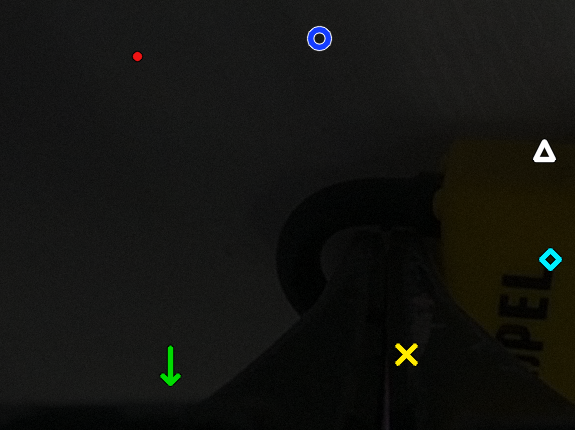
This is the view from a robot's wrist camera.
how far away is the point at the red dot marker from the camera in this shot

150 mm

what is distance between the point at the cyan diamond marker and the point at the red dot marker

77 mm

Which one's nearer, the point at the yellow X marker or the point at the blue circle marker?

the point at the yellow X marker

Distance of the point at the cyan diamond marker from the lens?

126 mm

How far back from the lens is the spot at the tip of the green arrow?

176 mm

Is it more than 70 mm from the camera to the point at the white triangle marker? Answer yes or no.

yes

